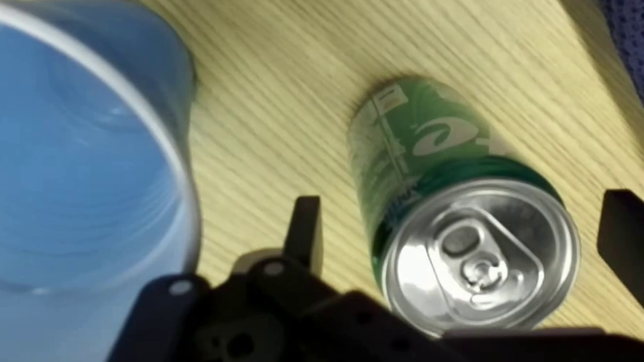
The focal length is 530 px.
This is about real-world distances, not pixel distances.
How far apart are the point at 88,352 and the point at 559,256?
11.7 cm

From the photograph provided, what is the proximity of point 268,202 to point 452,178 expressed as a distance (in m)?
0.127

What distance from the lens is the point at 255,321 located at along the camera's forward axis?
116 millimetres

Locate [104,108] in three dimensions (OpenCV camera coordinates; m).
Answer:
(-0.078, -0.026, 0.198)

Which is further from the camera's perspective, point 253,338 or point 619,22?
point 619,22

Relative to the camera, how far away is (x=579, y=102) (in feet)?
0.764

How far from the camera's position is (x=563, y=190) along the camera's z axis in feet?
0.831

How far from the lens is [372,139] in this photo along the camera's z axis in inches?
7.30

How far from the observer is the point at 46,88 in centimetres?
18.6

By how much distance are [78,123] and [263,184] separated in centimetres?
8.0

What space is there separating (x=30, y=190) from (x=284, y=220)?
113 millimetres

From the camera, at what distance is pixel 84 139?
190 mm

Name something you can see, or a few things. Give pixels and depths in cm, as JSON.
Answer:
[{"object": "blue cup", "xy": [30, 167], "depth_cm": 16.8}, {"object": "green can", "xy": [463, 211], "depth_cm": 13.5}]

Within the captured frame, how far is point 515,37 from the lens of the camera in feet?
0.716

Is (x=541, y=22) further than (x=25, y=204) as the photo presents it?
Yes

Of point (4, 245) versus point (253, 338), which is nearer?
point (253, 338)

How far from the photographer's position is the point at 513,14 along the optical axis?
21.4 cm

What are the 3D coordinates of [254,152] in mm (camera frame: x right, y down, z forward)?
(-29, -13, 235)
